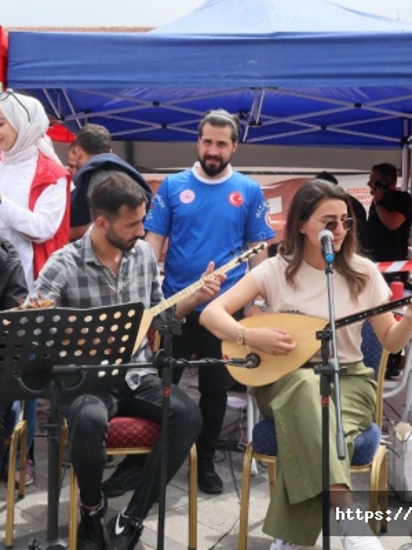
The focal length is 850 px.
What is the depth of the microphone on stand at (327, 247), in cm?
271.3
